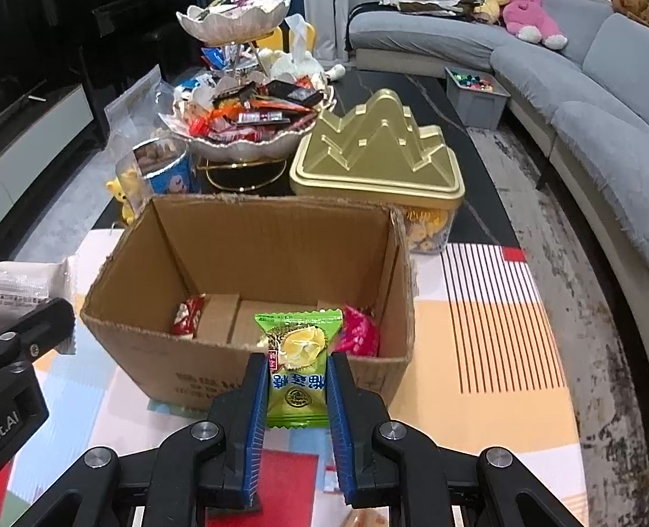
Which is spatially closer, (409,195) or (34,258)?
(409,195)

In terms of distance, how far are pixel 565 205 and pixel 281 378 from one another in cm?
146.5

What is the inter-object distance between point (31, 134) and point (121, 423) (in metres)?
1.380

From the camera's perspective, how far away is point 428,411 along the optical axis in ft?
1.069

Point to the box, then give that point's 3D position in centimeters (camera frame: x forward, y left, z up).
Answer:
[246, 273], at (37.6, 8.4, -1.1)

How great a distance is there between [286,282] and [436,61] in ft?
5.709

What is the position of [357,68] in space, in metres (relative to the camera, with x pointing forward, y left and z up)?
(1.720, -0.196, 1.050)

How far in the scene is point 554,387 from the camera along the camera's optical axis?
33.2 centimetres

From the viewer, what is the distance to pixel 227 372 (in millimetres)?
231

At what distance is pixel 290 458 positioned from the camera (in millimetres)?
296

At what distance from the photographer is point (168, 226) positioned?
1.100 feet

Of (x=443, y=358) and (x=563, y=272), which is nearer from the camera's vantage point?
(x=443, y=358)

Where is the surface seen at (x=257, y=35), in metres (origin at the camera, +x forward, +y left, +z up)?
(0.494, 0.104, 0.377)

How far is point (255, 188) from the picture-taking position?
568 mm

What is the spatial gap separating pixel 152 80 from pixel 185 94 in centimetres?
14.4

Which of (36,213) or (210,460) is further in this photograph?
(36,213)

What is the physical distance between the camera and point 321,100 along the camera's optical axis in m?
0.522

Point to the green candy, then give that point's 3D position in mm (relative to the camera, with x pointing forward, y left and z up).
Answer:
[299, 369], at (112, 8, -34)

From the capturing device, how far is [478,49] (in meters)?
1.481
